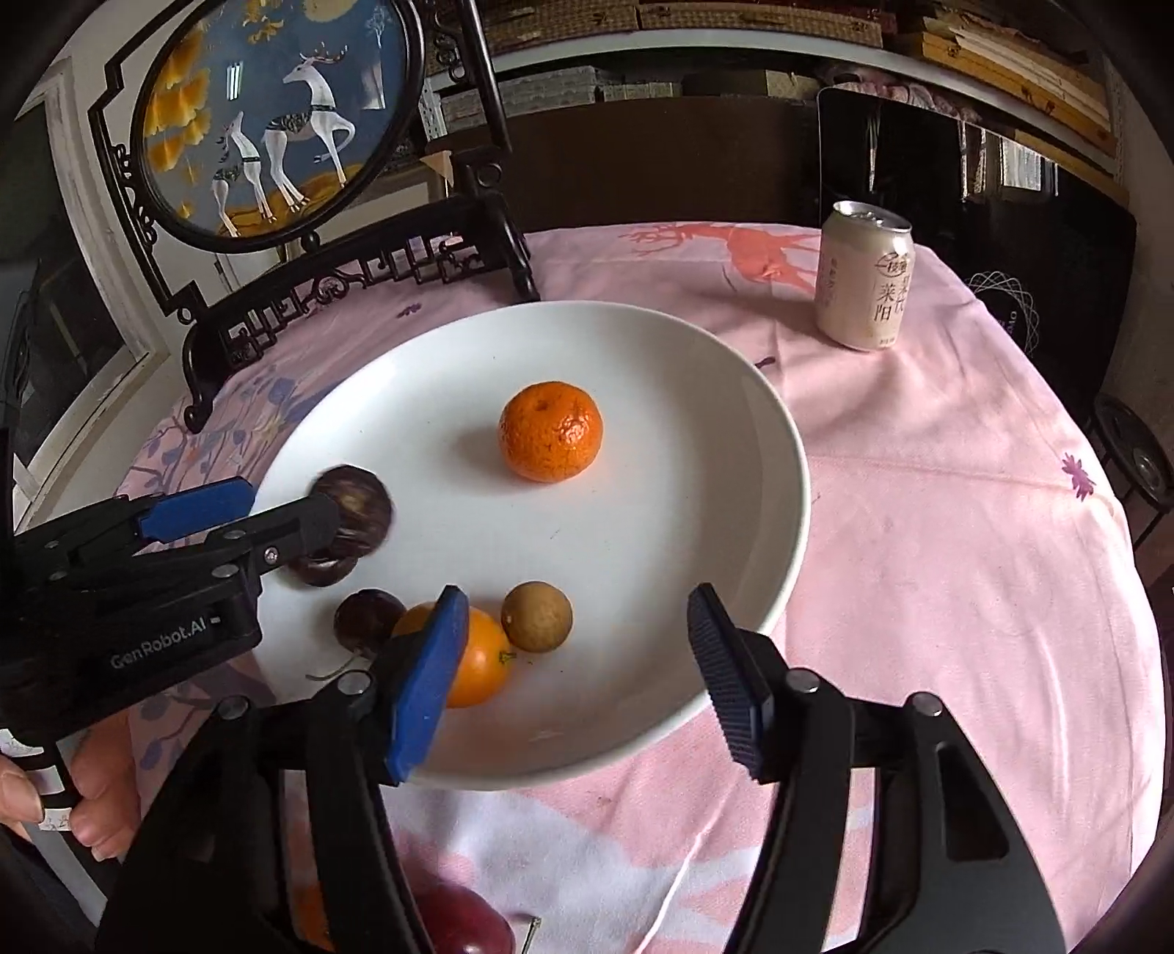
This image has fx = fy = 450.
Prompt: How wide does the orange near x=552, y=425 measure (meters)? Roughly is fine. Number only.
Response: 0.04

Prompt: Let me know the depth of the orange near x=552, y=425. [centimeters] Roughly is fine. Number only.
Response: 19

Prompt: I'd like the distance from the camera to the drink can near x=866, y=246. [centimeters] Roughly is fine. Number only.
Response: 20

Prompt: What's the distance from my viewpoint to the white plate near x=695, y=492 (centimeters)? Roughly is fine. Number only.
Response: 19

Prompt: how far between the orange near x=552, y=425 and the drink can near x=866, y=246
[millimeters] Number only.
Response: 211

